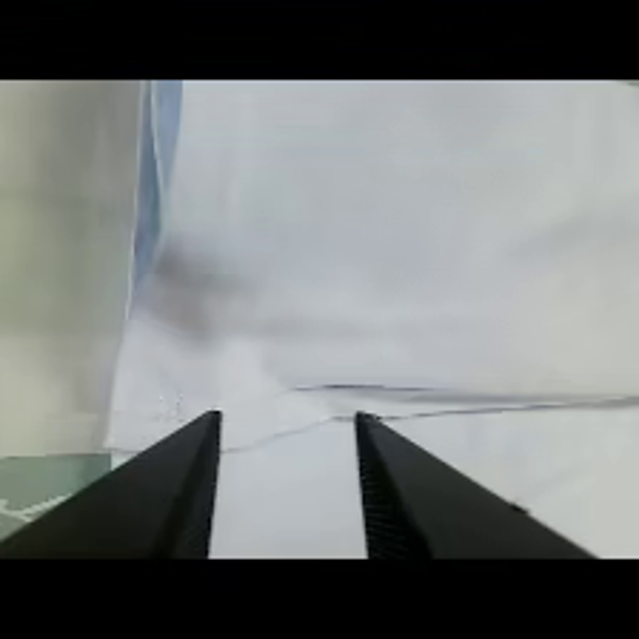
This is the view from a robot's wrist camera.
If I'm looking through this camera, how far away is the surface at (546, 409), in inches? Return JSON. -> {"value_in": 12.7}
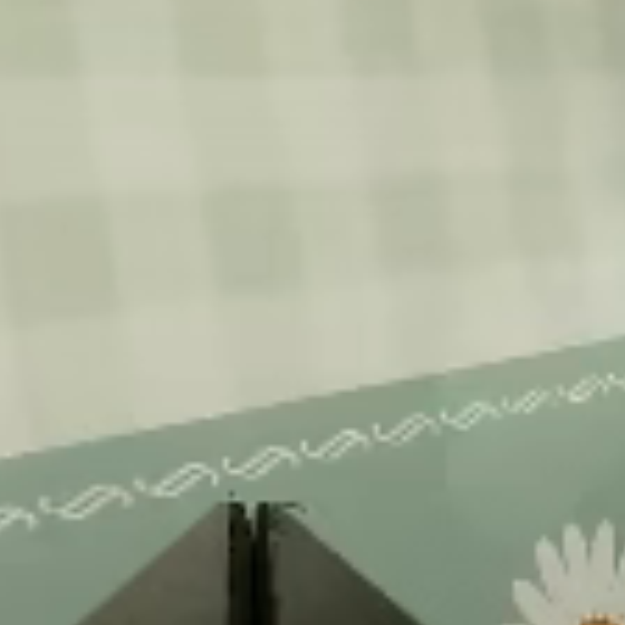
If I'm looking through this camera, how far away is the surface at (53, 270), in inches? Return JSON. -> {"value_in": 16.6}
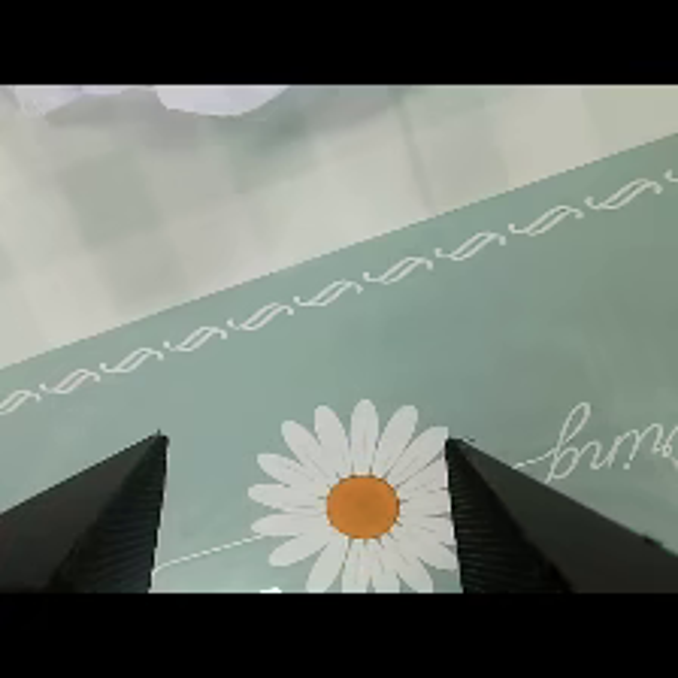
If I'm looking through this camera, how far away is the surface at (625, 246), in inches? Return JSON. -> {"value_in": 13.1}
